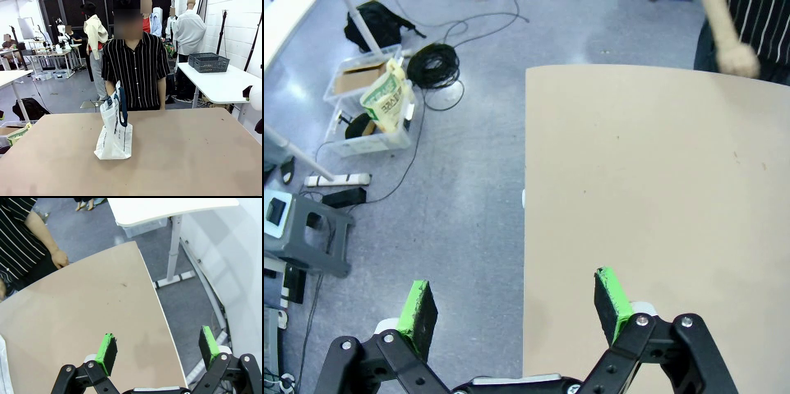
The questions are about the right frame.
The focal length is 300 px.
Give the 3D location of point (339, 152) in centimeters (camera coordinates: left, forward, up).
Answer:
(118.1, 160.6, 30.9)

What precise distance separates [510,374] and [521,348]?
0.432 feet

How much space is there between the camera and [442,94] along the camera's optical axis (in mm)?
1697

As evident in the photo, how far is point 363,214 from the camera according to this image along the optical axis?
1.484 metres

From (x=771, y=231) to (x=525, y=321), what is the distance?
0.371 m

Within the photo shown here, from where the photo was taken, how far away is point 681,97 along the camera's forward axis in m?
0.415

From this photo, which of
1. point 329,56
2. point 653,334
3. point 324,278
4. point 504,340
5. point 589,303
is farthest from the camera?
point 329,56

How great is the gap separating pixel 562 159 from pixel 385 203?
135.5cm

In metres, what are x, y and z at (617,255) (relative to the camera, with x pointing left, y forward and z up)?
(-0.110, 0.349, -0.067)

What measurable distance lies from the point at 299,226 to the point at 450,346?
89.1 cm

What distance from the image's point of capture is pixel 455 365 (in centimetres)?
116.7

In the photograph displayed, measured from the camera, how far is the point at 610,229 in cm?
36.0

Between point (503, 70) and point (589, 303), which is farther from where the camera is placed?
point (503, 70)

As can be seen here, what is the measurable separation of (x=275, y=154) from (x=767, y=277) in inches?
105.40

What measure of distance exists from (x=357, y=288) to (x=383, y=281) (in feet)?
0.574

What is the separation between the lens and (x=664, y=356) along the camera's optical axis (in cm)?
9.0

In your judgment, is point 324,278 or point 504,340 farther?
point 324,278

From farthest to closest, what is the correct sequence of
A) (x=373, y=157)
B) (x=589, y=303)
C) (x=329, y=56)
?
(x=329, y=56) > (x=373, y=157) > (x=589, y=303)

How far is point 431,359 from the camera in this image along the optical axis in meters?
1.186

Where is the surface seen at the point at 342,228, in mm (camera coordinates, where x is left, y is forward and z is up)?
(1006, 1412, -150)

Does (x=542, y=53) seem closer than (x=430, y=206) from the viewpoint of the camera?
No

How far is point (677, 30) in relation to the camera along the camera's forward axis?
173.2cm

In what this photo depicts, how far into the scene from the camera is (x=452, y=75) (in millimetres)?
1737
